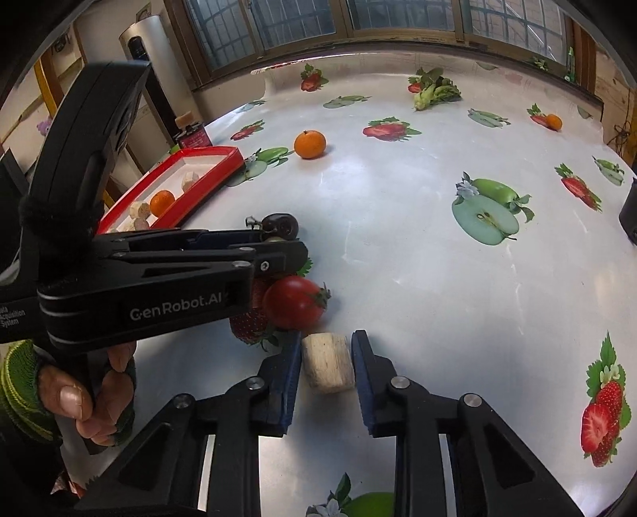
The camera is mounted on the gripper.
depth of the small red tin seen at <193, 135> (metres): 0.34
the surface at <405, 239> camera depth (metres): 0.16
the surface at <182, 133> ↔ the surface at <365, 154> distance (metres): 0.35
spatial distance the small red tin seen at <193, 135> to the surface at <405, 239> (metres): 0.41
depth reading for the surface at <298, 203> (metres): 0.21
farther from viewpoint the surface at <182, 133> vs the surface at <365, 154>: surface at <182, 133>
